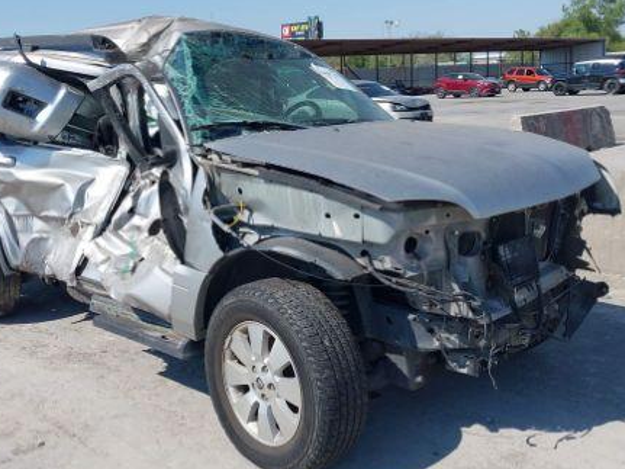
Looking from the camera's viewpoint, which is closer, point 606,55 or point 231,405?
point 231,405

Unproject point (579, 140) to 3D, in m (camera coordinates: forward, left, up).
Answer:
(13.17, -4.49, 1.59)

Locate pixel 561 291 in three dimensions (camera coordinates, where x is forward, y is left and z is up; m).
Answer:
(4.21, -1.33, -0.30)

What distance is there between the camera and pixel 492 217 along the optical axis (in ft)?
11.4

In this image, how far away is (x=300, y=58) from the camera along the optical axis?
17.0 feet

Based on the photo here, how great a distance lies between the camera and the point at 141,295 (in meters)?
4.32

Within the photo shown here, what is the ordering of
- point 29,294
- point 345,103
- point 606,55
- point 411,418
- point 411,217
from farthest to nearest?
point 606,55, point 29,294, point 345,103, point 411,418, point 411,217

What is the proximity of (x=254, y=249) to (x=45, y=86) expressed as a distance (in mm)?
2339

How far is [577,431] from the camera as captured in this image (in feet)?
13.1

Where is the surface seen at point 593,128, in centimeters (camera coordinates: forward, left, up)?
(1389, -500, 189)

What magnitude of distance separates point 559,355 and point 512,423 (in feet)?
3.40

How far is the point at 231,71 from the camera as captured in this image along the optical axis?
465 cm

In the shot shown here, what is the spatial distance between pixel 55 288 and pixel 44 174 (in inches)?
74.6

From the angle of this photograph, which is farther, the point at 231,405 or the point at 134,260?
the point at 134,260

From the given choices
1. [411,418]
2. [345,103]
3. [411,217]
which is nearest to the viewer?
[411,217]

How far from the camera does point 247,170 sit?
3728mm

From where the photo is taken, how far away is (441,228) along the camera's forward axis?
3.48 m

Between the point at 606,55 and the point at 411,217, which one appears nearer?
the point at 411,217

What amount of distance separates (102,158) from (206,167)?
46.8 inches

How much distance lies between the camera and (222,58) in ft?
15.4

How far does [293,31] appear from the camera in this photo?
223ft

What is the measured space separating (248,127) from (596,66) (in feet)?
145

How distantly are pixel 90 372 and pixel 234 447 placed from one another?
4.58 feet
